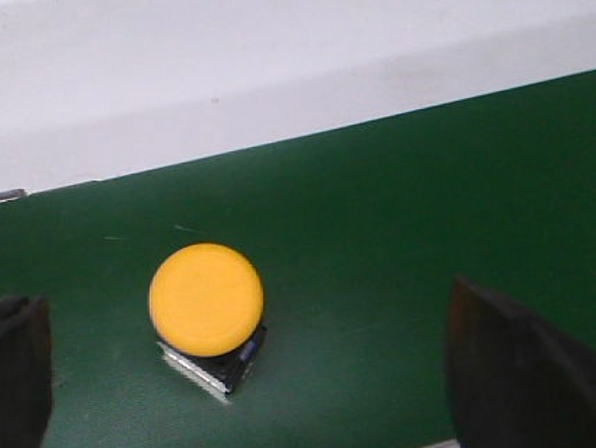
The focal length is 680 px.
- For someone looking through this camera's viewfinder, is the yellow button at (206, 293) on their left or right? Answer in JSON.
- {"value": "left"}
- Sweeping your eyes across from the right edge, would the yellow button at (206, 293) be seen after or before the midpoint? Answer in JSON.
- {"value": "after"}
